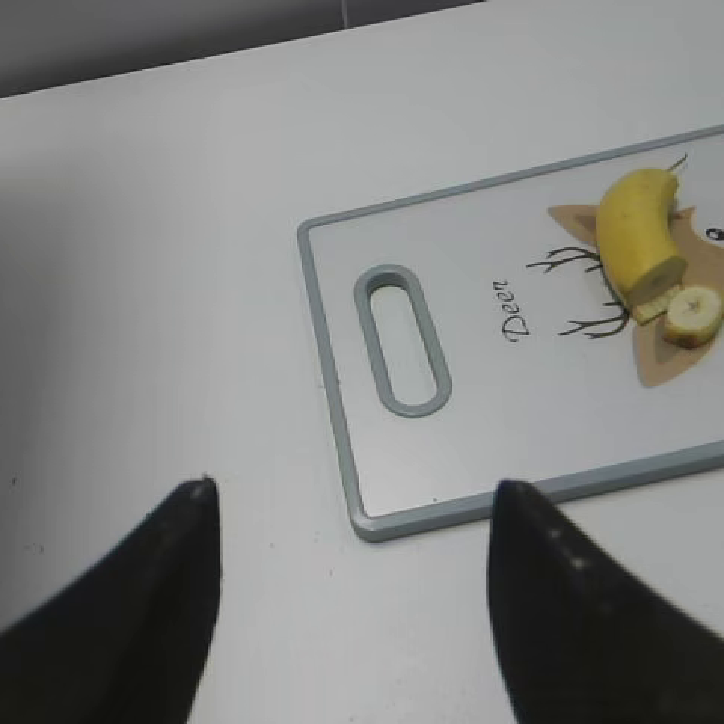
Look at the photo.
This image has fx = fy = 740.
Should the end effector go left or right so it's aligned with the slice?
[a] left [b] right
[b]
How far must I translate sideways so my jaws align with the banana?
[a] 6.2 in to the left [b] 6.2 in to the right
[b]
Is the slot handle within a radius of 20 in around the gripper fingertips?
[a] No [b] Yes
[b]
Left or right: where is the board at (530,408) relative to the jaws?
[a] right [b] left
[a]
How much more forward travel do the fingers need to be level with the banana?
[a] 38.7 in [b] 6.1 in [c] 20.9 in [d] 11.2 in
[d]
